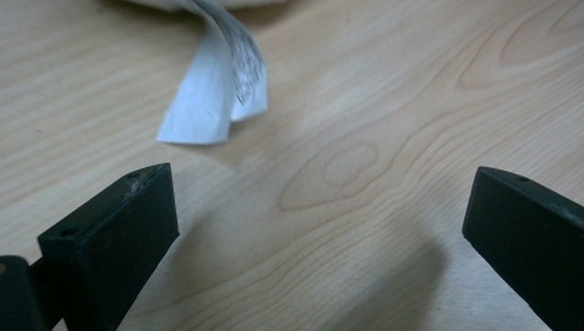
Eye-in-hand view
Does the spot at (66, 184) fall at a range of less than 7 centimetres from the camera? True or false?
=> false
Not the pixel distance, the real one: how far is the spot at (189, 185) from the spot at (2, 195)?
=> 6.6 centimetres
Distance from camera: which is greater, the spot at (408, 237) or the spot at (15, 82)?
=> the spot at (15, 82)
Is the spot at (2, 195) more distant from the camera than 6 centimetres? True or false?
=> true
